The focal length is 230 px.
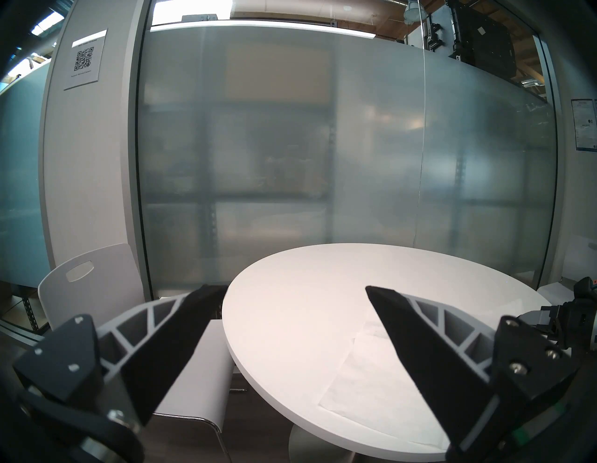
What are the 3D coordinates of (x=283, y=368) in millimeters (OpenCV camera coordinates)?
(-21, 214, 335)

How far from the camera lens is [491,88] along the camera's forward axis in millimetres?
1046

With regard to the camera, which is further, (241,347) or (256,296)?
(256,296)

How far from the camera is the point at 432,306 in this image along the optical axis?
81mm

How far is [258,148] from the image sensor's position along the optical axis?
100.7 cm

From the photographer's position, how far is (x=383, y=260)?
827mm

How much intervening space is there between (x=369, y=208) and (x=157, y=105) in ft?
3.580

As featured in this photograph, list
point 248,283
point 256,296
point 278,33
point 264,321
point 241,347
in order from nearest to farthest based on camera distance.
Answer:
point 241,347
point 264,321
point 256,296
point 248,283
point 278,33

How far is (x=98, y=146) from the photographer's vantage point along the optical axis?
0.818m

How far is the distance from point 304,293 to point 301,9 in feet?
6.165

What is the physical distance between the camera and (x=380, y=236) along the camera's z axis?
45.59 inches

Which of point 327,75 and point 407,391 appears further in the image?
point 327,75

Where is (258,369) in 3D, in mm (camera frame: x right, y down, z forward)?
(-60, 214, 330)

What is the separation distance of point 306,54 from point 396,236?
980 mm

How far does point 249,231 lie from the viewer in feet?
3.565

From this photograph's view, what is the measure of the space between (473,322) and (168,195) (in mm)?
1145

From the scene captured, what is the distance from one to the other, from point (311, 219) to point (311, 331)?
0.730 m

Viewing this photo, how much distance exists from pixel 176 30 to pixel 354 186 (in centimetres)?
110.2

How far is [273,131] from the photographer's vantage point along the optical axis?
0.999 meters

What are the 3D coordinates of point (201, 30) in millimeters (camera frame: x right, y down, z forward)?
(-428, -893, 853)

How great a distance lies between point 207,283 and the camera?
1114 millimetres

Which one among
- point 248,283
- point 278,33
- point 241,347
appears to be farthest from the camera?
point 278,33

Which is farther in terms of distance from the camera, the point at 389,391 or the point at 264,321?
the point at 264,321
